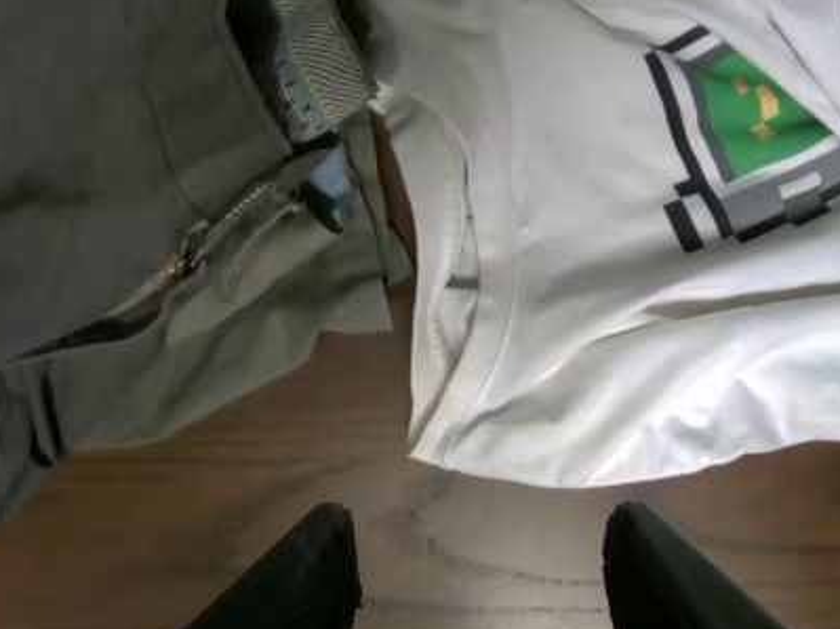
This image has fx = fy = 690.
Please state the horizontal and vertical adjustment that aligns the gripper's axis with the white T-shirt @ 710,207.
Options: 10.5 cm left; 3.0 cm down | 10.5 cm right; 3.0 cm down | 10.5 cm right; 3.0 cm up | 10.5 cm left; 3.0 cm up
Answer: 10.5 cm right; 3.0 cm down
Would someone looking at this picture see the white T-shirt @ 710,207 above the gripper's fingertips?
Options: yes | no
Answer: yes
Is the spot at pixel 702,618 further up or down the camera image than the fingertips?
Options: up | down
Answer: down
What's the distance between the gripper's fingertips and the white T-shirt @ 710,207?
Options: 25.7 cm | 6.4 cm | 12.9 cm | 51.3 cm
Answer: 25.7 cm
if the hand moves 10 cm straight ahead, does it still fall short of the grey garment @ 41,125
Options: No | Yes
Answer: Yes
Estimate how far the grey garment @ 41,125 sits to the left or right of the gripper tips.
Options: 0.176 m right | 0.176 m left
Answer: 0.176 m left
